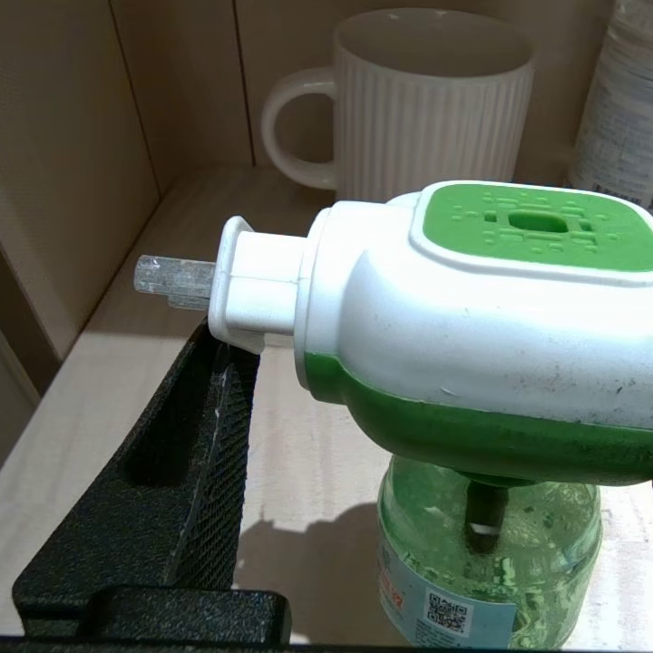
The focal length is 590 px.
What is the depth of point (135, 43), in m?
0.284
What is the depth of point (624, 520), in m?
0.206
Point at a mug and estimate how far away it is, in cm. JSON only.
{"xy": [423, 82], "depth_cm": 23.4}
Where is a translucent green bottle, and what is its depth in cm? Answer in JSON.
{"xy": [489, 547], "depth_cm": 9.4}
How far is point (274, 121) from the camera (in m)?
0.274
